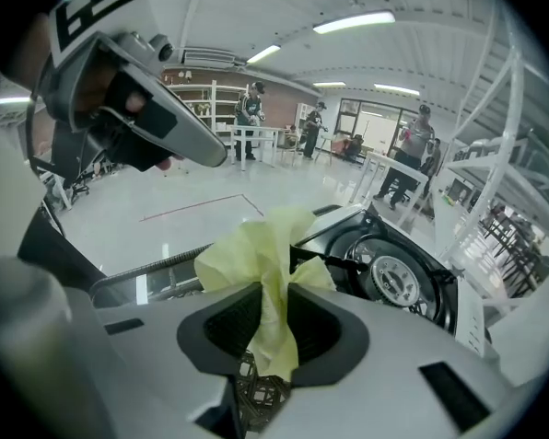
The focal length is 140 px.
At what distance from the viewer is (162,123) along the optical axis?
0.212ft

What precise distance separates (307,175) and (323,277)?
274.9cm

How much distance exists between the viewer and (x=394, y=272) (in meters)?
0.14

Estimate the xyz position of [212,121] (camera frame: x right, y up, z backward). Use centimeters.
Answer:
(-179.9, 279.8, -330.4)

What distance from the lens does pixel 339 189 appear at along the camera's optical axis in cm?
227.2

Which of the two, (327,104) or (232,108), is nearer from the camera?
(232,108)

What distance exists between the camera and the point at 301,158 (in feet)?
12.24

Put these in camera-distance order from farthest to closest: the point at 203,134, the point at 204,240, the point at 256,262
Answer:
the point at 204,240 > the point at 256,262 > the point at 203,134

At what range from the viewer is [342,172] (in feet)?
10.28

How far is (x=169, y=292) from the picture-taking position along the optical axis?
0.17m

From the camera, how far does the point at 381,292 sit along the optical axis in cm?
11.2

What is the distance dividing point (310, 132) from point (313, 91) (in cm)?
244.0

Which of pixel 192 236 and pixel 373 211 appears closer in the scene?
pixel 373 211

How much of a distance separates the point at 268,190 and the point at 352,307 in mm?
1900

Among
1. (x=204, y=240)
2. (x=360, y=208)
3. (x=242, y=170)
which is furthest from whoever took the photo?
(x=242, y=170)

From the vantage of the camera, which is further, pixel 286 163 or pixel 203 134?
pixel 286 163

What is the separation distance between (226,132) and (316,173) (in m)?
3.12

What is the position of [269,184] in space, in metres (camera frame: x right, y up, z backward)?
(-0.079, 0.539, -2.094)

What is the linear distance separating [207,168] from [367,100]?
215.48 inches

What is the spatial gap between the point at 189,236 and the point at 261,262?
1.22 m

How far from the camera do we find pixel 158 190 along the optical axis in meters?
1.67

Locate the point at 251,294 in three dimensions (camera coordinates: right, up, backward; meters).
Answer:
(-0.016, -0.053, -0.090)

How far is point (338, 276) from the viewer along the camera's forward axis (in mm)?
129
